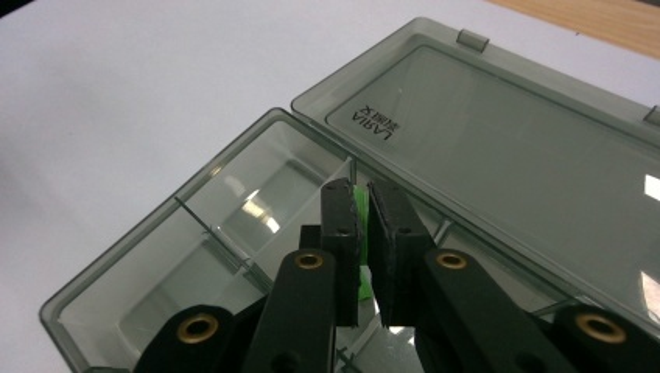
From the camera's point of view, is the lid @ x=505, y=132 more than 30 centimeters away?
No.
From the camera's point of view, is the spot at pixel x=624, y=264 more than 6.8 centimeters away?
Yes.
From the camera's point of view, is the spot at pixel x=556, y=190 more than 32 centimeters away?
No.
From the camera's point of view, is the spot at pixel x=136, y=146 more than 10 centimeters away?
Yes.
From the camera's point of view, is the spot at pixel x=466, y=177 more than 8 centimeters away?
Yes.
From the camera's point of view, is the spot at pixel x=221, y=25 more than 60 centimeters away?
No.
